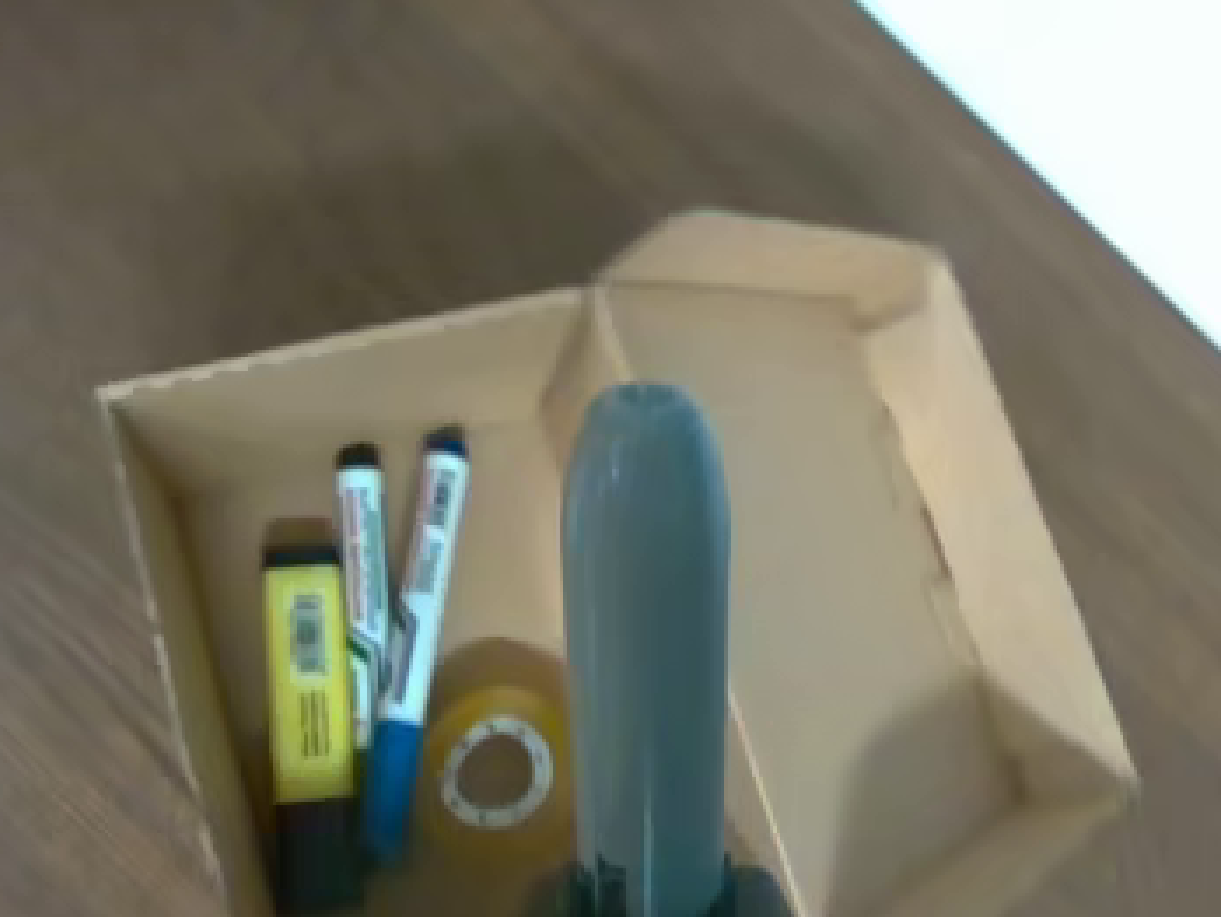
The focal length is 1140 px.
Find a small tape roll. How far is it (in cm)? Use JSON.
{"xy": [502, 726], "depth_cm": 37.3}
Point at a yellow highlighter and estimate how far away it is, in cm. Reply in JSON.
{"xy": [306, 628], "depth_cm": 36.6}
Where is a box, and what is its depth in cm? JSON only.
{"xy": [928, 754], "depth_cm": 36.0}
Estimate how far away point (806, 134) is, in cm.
47.2
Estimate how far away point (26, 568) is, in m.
0.36
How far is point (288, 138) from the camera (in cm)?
42.0
